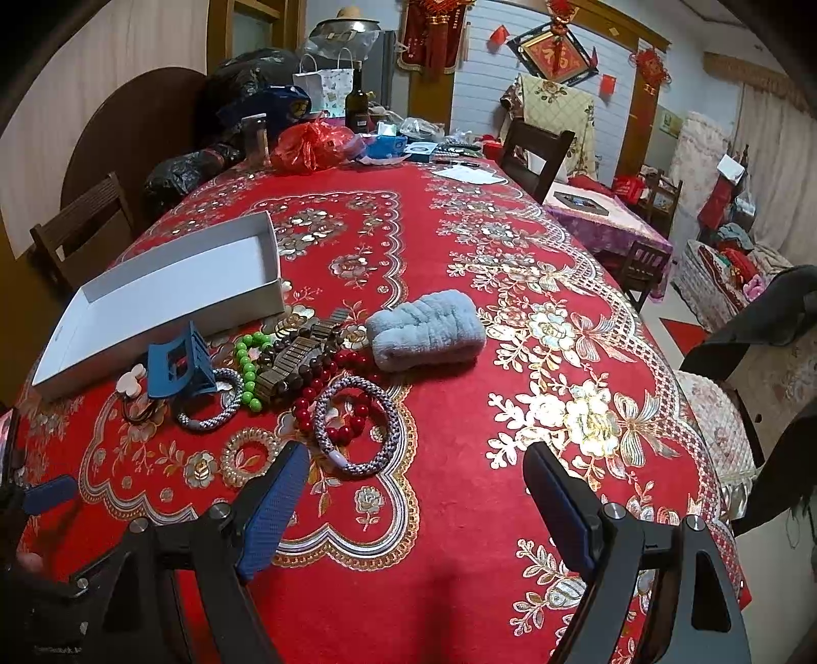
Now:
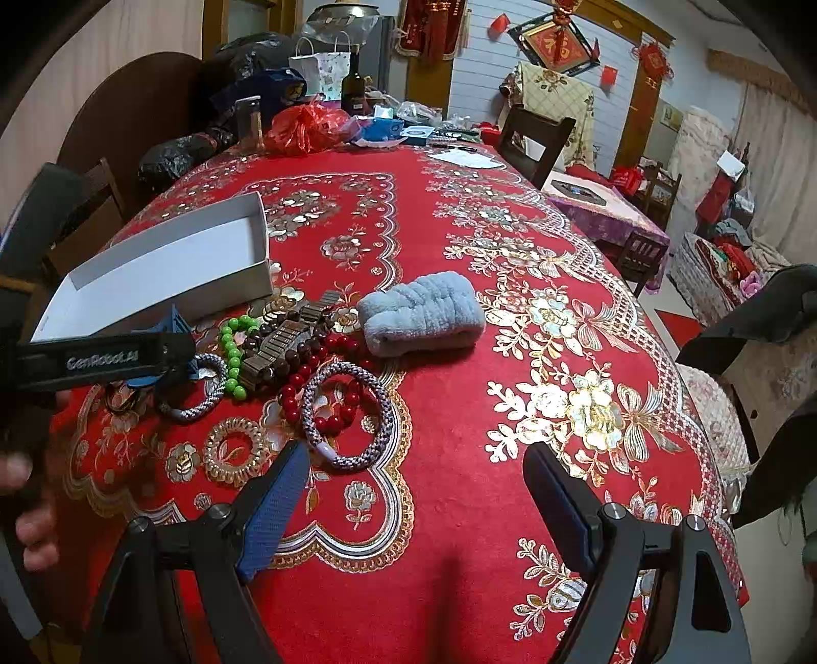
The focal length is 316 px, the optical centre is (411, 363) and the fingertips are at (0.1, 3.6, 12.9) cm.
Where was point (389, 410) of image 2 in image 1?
[395, 421]
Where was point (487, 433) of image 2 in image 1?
[488, 441]
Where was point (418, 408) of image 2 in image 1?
[423, 418]
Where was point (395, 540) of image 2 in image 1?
[402, 541]
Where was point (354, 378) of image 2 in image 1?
[363, 391]
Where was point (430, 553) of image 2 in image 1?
[434, 553]
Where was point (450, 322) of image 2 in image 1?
[452, 338]
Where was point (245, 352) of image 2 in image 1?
[260, 366]
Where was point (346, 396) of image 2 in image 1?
[356, 408]
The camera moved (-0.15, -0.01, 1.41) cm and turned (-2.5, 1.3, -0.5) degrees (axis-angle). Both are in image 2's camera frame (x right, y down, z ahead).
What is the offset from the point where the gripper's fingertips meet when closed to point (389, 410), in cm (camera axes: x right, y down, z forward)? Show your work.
Same point in image 1: (395, 421)
Lens distortion: small
Corrected for the turn = (395, 421) rotated by (2.5, -1.3, 0.5) degrees = (387, 407)
Parallax in y = 407 - 410 = -3 px, too small to triangulate
Depth by eye ~ 17.7 cm
Right of the camera = (x - centre x) * depth / focal length = (389 - 411) * 17.7 / 316 = -1.2 cm
Down from the camera = (y - centre y) * depth / focal length = (410 - 363) * 17.7 / 316 = 2.6 cm
Offset = (right, down, depth) - fingertips = (-1.2, 2.6, 17.7) - (0.1, 3.6, 12.9) = (-1.3, -1.0, 4.8) cm
Between the fingers? no
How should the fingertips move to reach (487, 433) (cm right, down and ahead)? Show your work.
Same point in image 1: (488, 441)
Lens distortion: small
Corrected for the turn = (488, 441) rotated by (2.5, -1.3, 0.5) degrees = (479, 427)
Parallax in x = 479 - 487 = -8 px, too small to triangulate
Depth by eye ~ 18.4 cm
Right of the camera ~ 4.6 cm
Down from the camera ~ 4.2 cm
Offset = (right, down, depth) - fingertips = (4.6, 4.2, 18.4) - (0.1, 3.6, 12.9) = (4.5, 0.6, 5.5) cm
Between the fingers? no
